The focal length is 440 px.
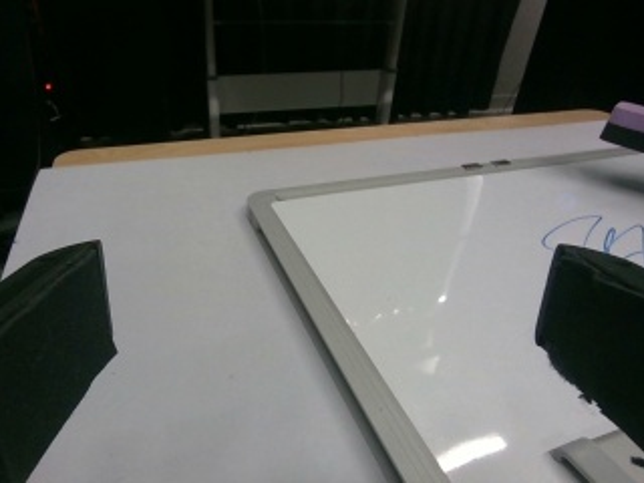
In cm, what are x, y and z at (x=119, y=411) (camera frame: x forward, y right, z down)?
(18.4, -8.9, 7.5)

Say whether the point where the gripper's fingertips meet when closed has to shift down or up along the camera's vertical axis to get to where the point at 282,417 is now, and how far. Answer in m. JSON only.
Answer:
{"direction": "down", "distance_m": 0.070}

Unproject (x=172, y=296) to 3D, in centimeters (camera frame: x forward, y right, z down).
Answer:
(25.0, -8.9, 3.3)

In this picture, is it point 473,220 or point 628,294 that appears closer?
point 628,294

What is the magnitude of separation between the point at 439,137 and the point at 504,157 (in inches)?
3.02

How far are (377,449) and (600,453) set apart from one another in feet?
0.289

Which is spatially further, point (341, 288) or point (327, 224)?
point (327, 224)

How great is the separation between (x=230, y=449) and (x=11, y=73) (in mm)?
1340

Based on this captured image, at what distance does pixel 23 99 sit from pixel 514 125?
1237 millimetres

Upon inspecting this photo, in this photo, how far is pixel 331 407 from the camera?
196 mm

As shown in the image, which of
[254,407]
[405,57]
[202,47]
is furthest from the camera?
[405,57]

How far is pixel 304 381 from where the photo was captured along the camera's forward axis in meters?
0.207

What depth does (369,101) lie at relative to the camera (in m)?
1.962

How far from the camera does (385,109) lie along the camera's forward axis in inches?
77.41

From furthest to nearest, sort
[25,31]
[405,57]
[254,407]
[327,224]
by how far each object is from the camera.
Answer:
[405,57] > [25,31] > [327,224] > [254,407]

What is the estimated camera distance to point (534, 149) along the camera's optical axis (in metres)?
0.495

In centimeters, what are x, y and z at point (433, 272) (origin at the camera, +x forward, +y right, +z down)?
(28.0, 6.9, 1.9)

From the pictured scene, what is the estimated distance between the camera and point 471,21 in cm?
202.3

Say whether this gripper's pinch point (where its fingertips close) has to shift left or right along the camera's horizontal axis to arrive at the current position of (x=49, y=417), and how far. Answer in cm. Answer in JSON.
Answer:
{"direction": "left", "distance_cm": 4.1}

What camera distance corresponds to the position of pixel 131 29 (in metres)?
1.618

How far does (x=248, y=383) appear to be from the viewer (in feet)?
0.667

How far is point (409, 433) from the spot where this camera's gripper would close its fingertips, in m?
0.104

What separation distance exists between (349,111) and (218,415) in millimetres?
1890

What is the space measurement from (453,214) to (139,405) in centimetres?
25.7

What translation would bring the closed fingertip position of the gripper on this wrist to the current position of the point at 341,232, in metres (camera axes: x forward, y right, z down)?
(0.197, 0.014, -0.014)

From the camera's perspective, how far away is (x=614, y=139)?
0.382 m

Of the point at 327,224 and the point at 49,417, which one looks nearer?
the point at 49,417
